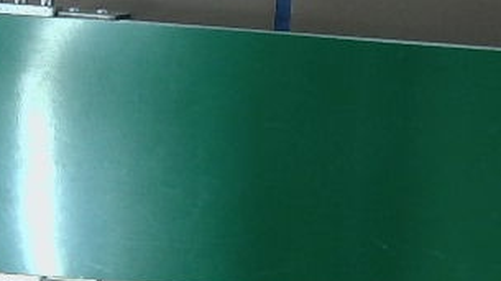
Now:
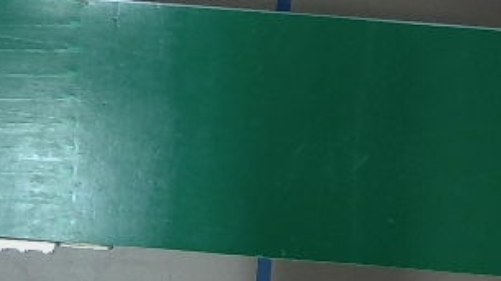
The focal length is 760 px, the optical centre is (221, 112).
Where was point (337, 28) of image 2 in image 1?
[339, 50]
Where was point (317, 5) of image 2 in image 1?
[318, 18]
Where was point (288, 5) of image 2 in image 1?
[286, 20]
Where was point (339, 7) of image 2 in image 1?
[341, 20]
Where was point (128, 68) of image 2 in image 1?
[116, 92]
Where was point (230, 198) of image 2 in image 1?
[225, 228]
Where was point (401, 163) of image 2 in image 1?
[406, 192]
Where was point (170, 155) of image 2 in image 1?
[161, 184]
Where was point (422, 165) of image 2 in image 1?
[429, 194]
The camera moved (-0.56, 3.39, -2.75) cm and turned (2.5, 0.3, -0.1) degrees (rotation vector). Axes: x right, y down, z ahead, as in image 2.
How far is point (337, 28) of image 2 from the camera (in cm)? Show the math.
Match in image 1: (339, 50)
Lens distortion: small
With the camera's turn undone = (339, 50) rotated by (-2.5, -0.3, 0.1) degrees = (335, 84)
Shift in y = 84 - 28 = 56 px
Pixels from centre = 84 - 112 = -28 px
Depth = (focal length * move down - pixels from centre * move ahead) / shift = (760 * 3.39 - (-28) * (-2.75)) / 56 = (2576.4 - 77) / 56 = 2499.4 / 56 = 44.6 cm
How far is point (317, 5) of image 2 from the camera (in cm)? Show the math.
Match in image 1: (318, 18)
Lens distortion: small
With the camera's turn undone = (318, 18) rotated by (-2.5, -0.3, 0.1) degrees = (314, 52)
Shift in y = 52 - 5 = 47 px
Pixels from centre = 52 - 112 = -60 px
Depth = (focal length * move down - pixels from centre * move ahead) / shift = (760 * 3.39 - (-60) * (-2.75)) / 47 = (2576.4 - 165) / 47 = 2411.4 / 47 = 51.3 cm
